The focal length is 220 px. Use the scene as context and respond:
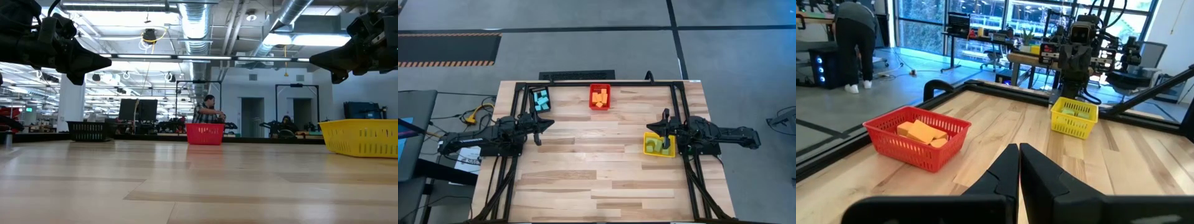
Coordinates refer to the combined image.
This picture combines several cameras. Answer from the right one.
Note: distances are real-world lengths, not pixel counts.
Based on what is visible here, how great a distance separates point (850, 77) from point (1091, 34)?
3.183 meters

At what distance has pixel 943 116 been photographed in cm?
43.6

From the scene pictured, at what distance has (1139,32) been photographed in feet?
12.078

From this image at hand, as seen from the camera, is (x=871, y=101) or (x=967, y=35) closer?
(x=871, y=101)

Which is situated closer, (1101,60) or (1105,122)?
(1101,60)

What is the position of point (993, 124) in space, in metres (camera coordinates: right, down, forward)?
(-0.003, 0.032, 0.565)

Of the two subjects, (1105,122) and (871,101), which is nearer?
(1105,122)

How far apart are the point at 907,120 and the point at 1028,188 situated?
0.416 meters

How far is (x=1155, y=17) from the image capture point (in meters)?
3.440

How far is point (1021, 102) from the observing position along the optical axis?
75.1cm

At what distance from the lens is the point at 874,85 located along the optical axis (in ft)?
10.711

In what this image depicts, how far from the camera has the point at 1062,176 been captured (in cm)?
6.9

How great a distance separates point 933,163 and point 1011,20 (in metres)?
4.388

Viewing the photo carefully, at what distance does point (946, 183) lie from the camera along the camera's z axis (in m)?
0.338

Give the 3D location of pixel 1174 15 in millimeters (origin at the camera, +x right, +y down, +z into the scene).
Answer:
(2773, -1490, 3316)

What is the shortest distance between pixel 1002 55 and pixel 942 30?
176.2 cm

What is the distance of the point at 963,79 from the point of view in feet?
12.575
